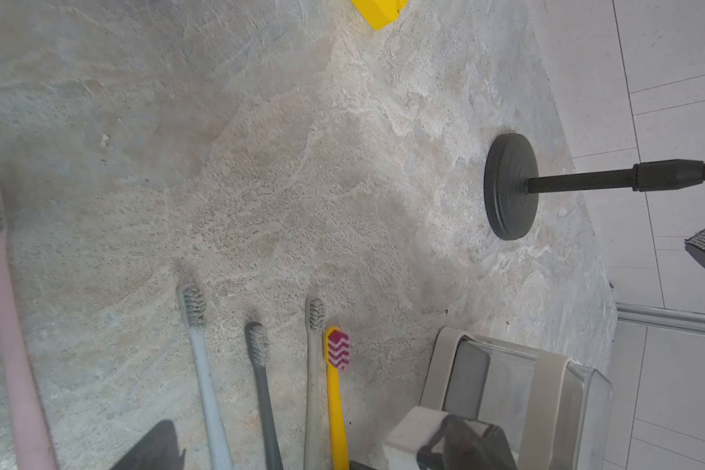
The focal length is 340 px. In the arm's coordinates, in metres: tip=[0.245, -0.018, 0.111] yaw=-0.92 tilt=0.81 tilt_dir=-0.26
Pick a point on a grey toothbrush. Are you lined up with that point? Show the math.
Grey toothbrush: at (190, 293)
Spot straight below the gripper: (191, 345)
Error right in the image ≈ -0.003 m
Error up in the image ≈ 0.025 m
Image right, in the arm's axes = (cos(yaw), sin(yaw)) = (cos(-0.92), sin(-0.92)) = (0.606, -0.796)
Image up, in the arm's axes = (-sin(yaw), cos(yaw)) = (0.796, 0.606)
Move = error right · image right + error up · image up = -0.003 · (0.606, -0.796) + 0.025 · (0.796, 0.606) = (0.018, 0.018) m
Goal = tip + move = (0.245, -0.018) + (0.018, 0.018) = (0.263, 0.000) m
Distance to move = √(0.018² + 0.018²) = 0.025 m
Lined up (within 0.02 m)? 0.025 ≥ 0.02, so no
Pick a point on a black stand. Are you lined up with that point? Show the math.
Black stand: at (512, 183)
Spot straight below the gripper: (191, 345)
Error right in the image ≈ 0.340 m
Error up in the image ≈ 0.100 m
Image right, in the arm's axes = (cos(yaw), sin(yaw)) = (cos(-0.92), sin(-0.92)) = (0.606, -0.796)
Image up, in the arm's axes = (-sin(yaw), cos(yaw)) = (0.796, 0.606)
Move = error right · image right + error up · image up = 0.340 · (0.606, -0.796) + 0.100 · (0.796, 0.606) = (0.286, -0.210) m
Goal = tip + move = (0.245, -0.018) + (0.286, -0.210) = (0.531, -0.228) m
Distance to move = √(0.286² + (-0.210)²) = 0.355 m
Lined up (within 0.02 m)? 0.355 ≥ 0.02, so no
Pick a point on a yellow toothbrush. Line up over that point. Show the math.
Yellow toothbrush: at (335, 338)
Spot straight below the gripper: (191, 345)
Error right in the image ≈ 0.089 m
Error up in the image ≈ -0.012 m, ignoring height (the point only appears above the landing spot because of the viewpoint)
Image right, in the arm's axes = (cos(yaw), sin(yaw)) = (cos(-0.92), sin(-0.92)) = (0.606, -0.796)
Image up, in the arm's axes = (-sin(yaw), cos(yaw)) = (0.796, 0.606)
Move = error right · image right + error up · image up = 0.089 · (0.606, -0.796) + (-0.012) · (0.796, 0.606) = (0.044, -0.078) m
Goal = tip + move = (0.245, -0.018) + (0.044, -0.078) = (0.289, -0.096) m
Distance to move = √(0.044² + (-0.078)²) = 0.090 m
Lined up already (within 0.02 m)? 0.090 ≥ 0.02, so no
